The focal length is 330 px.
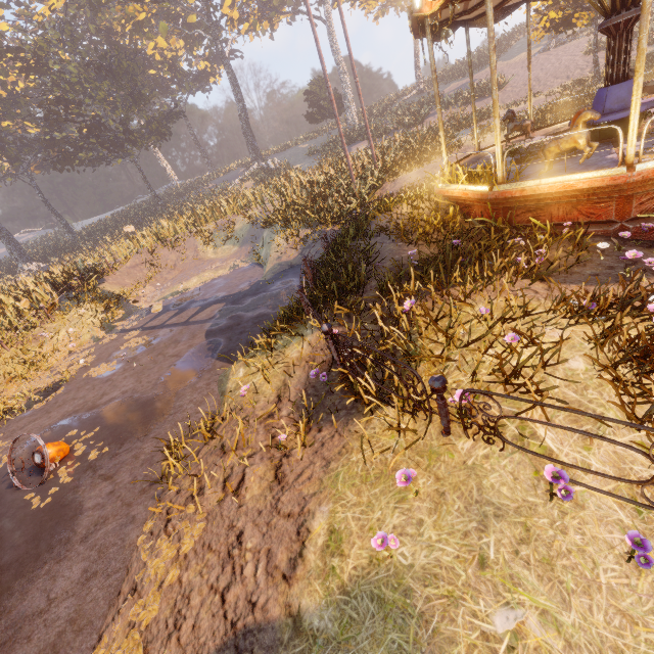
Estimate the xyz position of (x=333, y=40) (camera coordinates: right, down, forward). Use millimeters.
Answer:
(718, -30981, 35344)

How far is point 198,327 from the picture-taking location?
1041 cm

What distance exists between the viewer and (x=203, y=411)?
20.8ft

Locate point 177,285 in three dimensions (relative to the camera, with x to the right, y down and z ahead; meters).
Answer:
(-7.03, -1.94, 15.36)

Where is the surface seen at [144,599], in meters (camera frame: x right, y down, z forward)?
(-1.97, 2.94, 3.53)

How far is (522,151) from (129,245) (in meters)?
23.3

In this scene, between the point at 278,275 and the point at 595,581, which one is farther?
the point at 278,275

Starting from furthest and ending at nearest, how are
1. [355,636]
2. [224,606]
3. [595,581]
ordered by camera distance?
[224,606] > [355,636] > [595,581]

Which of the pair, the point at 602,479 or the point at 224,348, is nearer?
the point at 602,479

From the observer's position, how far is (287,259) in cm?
1328

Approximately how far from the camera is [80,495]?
213 inches

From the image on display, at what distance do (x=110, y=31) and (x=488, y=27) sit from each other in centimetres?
5464

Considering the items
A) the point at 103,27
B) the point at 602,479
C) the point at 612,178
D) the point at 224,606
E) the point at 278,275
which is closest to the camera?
the point at 602,479

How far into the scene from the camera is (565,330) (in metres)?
3.92

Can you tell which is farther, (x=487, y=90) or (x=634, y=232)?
(x=487, y=90)

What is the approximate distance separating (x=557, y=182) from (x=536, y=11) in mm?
18349

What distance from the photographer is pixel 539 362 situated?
3.43 meters

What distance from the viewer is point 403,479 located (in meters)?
2.89

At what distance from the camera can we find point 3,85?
3712cm

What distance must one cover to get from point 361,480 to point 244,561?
1.48 metres

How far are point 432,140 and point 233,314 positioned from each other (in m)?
14.3

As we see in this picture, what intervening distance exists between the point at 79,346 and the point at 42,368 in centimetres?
141

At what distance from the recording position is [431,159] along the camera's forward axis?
14.6 meters
